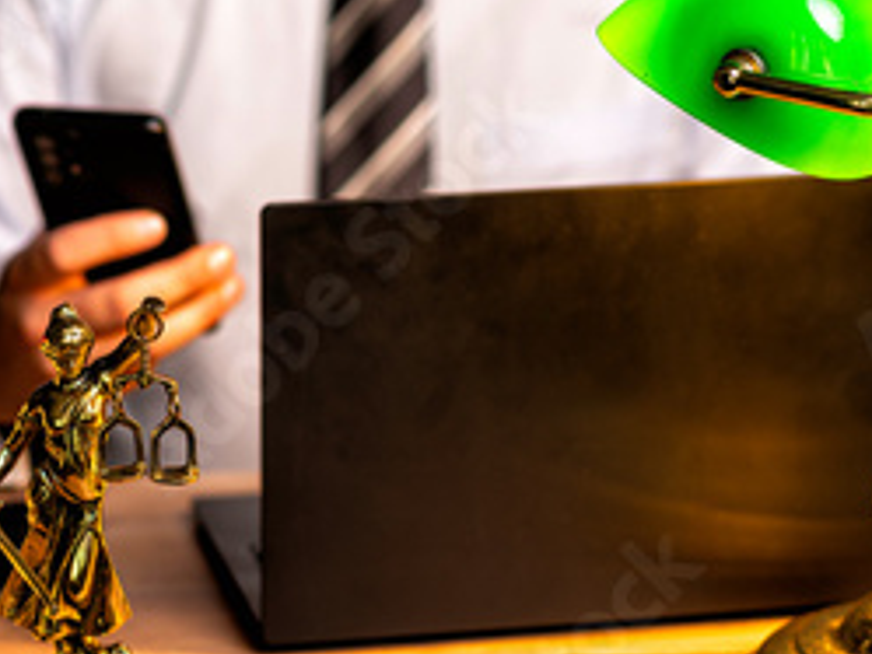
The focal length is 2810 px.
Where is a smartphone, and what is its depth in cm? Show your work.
Location: (106, 173)
Edge pixels: (19, 110), (197, 243)
Size in the image = sqrt((197 - 19)**2 + (243 - 110)**2) = 222 px
Real size ~ 12.8 cm
Depth = focal length * real size / size in the image = 2810 * 12.8 / 222 = 162.0 cm
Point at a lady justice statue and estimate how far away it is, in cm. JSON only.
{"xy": [78, 578], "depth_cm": 120.9}
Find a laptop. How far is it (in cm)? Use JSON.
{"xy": [569, 407], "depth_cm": 137.5}
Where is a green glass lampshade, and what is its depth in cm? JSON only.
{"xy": [852, 29], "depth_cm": 118.9}
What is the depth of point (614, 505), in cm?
139.4
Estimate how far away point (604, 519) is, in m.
1.395
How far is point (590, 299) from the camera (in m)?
1.367
